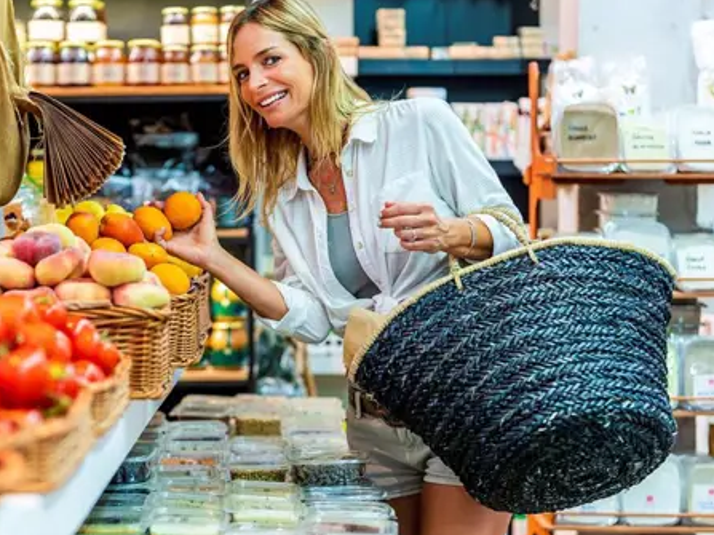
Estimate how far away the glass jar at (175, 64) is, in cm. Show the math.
Edges: (175, 45), (175, 84)
Actual span ≈ 15.9 cm
Span in pixels = 84 - 45 = 39 px
Focal length ≈ 1200 px
Distance from the camera = focal length * actual span / span in pixels = 1200 * 15.9 / 39 = 489.2 cm
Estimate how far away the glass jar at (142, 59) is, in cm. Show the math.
Edges: (144, 38), (144, 84)
Actual span ≈ 18.9 cm
Span in pixels = 84 - 38 = 46 px
Distance from the camera = focal length * actual span / span in pixels = 1200 * 18.9 / 46 = 493.0 cm
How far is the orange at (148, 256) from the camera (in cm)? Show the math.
Edges: (127, 249), (167, 260)
Actual span ≈ 7.9 cm
Span in pixels = sqrt((167 - 127)^2 + (260 - 249)^2) = 41 px
Distance from the camera = focal length * actual span / span in pixels = 1200 * 7.9 / 41 = 231.2 cm
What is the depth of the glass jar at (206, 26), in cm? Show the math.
Edges: (204, 6), (204, 45)
Actual span ≈ 16.0 cm
Span in pixels = 45 - 6 = 39 px
Distance from the camera = focal length * actual span / span in pixels = 1200 * 16.0 / 39 = 492.3 cm
